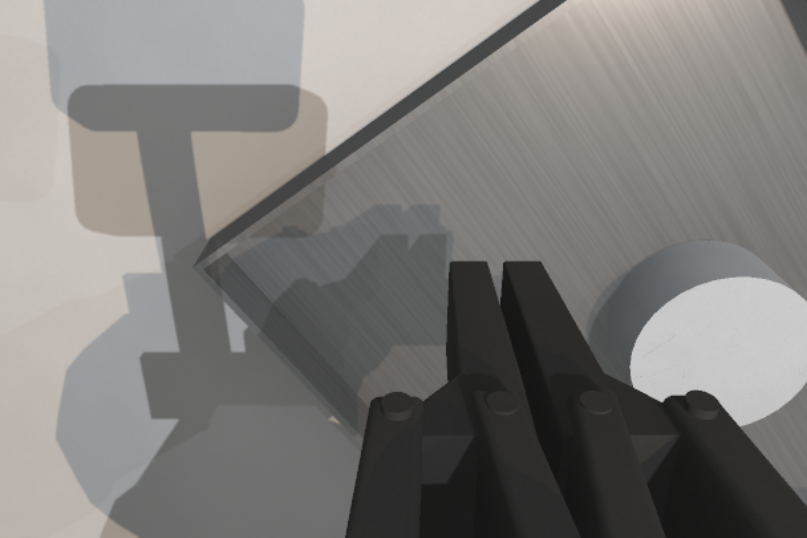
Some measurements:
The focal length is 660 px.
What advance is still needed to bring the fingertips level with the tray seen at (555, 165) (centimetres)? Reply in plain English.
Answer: Projected onto the approach axis, the distance from the fingertips to the tray seen at (555, 165) comes to 6.2 centimetres.
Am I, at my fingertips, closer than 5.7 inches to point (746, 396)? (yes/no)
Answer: yes
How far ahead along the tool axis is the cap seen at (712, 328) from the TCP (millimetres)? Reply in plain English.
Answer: The approach-axis offset between the TCP and the cap seen at (712, 328) is 36 millimetres.
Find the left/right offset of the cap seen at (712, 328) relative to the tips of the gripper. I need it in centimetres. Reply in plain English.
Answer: With respect to the gripper tips, the lateral displacement of the cap seen at (712, 328) is 7.1 centimetres to the right.
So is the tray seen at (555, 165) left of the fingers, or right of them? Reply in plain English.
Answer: To line up with the tray seen at (555, 165), the gripper must shift right.
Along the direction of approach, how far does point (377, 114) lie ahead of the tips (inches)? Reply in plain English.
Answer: Measured along the approach axis, the fingertips are short of point (377, 114) by 2.6 inches.
